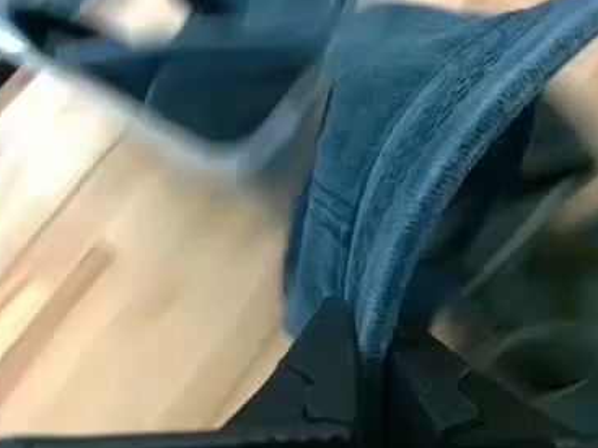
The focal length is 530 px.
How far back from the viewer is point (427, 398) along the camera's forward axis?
0.217 ft

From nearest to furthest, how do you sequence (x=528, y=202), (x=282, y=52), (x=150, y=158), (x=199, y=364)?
1. (x=282, y=52)
2. (x=528, y=202)
3. (x=199, y=364)
4. (x=150, y=158)

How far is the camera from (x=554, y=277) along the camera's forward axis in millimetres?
361

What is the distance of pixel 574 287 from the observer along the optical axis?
0.354m

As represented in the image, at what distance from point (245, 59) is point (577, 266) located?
0.265 m

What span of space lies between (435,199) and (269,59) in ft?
0.734

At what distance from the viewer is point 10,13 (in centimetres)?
31.2

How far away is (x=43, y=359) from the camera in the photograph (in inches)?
16.13

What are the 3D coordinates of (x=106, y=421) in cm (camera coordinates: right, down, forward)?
(-14.0, 14.4, 38.7)

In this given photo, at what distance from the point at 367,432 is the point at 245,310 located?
1.050ft

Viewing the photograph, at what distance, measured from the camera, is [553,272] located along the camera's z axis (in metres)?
0.363

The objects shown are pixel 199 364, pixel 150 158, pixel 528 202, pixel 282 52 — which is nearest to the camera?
pixel 282 52

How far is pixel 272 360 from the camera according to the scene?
0.385 m

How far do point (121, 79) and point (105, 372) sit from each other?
0.223 metres

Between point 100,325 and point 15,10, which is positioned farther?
point 100,325

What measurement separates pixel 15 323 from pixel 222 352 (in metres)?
0.172

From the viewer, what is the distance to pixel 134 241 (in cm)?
43.2

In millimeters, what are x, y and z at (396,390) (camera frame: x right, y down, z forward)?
(15, 25, 77)

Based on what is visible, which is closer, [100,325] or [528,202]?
[528,202]

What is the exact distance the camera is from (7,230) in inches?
17.77

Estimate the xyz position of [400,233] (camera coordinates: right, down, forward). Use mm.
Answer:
(16, 2, 84)

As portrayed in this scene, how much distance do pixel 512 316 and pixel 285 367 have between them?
1.038 feet
